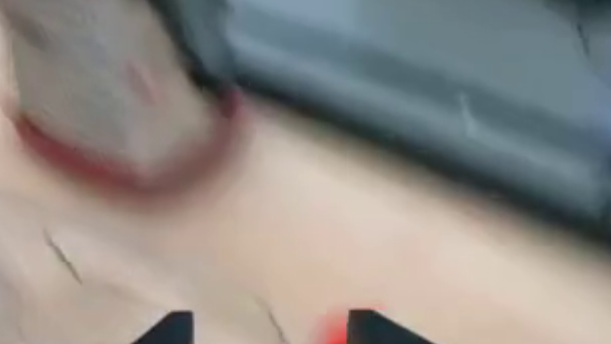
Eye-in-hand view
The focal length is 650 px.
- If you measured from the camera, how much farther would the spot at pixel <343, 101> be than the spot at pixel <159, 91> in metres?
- ~0.112 metres
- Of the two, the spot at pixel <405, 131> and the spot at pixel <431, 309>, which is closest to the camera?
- the spot at pixel <431, 309>
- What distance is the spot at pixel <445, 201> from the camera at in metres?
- ~0.419 metres
